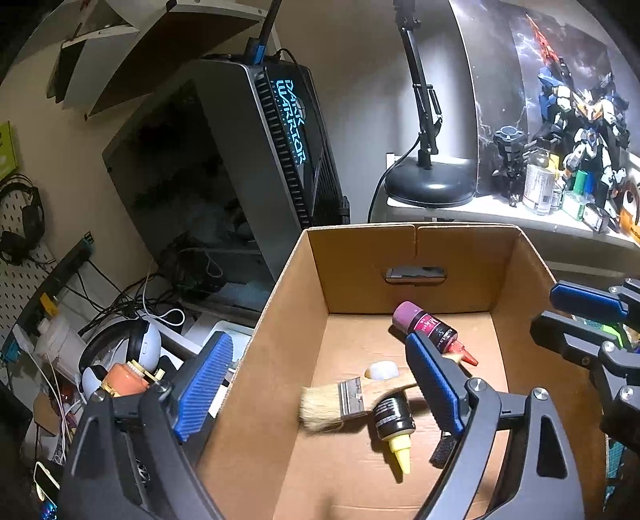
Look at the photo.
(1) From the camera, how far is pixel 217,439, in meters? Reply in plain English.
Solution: Measured from the camera, pixel 217,439 is 0.122 m away.
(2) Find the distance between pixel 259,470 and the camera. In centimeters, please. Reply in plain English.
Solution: Measured from the camera, pixel 259,470 is 15.8 cm away.
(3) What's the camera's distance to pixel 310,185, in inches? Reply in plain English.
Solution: Looking through the camera, pixel 310,185 is about 13.3 in away.
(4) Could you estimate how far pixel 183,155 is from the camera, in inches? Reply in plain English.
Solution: The camera is separated from pixel 183,155 by 11.9 in.
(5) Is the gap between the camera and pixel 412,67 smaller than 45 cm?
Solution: yes
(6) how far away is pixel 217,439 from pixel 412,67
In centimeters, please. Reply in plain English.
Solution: The distance separating pixel 412,67 and pixel 217,439 is roughly 48.9 cm.
